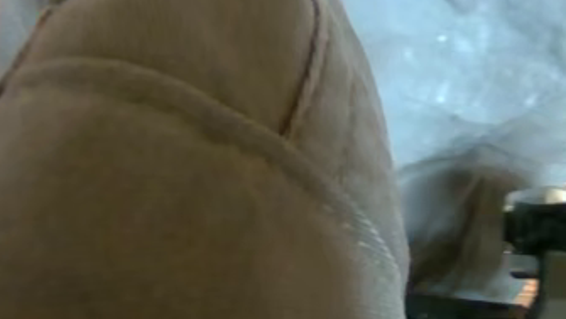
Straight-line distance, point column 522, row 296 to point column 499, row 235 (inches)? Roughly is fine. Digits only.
2
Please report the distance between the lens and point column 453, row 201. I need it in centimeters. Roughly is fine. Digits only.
31
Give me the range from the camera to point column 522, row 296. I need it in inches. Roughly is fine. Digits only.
13
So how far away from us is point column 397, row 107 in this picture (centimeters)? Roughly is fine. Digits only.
29
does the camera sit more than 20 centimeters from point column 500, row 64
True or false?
True
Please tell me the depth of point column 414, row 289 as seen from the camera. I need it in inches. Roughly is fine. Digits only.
13
